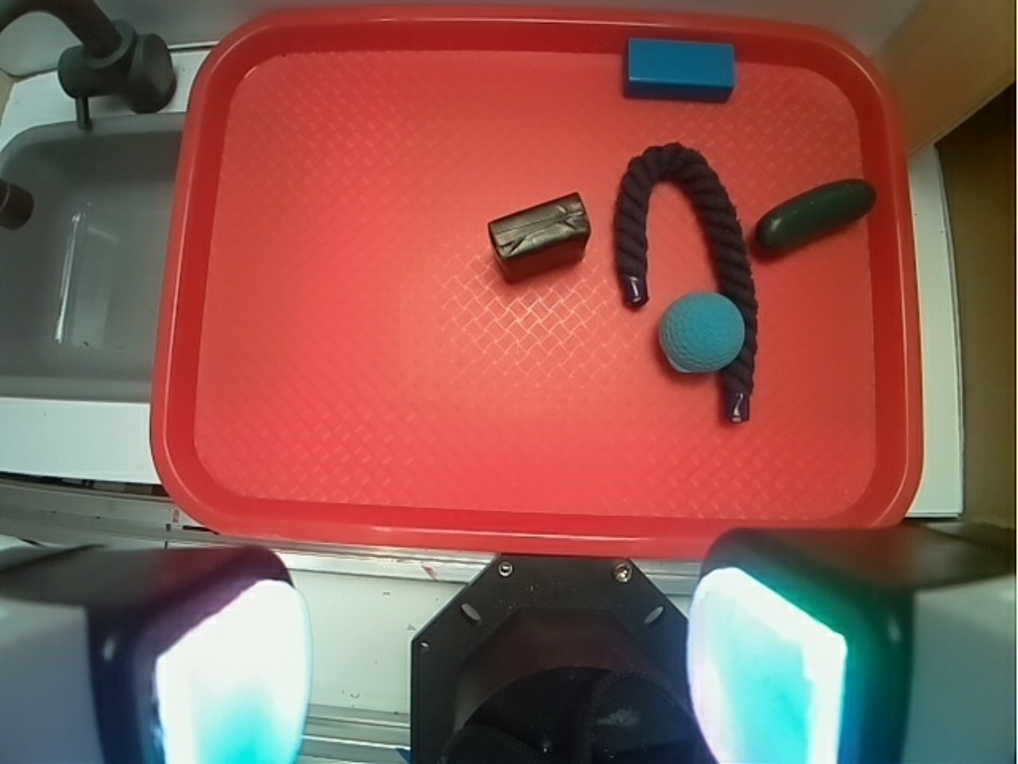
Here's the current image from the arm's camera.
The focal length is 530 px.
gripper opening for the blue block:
33 mm.
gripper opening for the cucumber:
25 mm.
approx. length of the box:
49 mm.
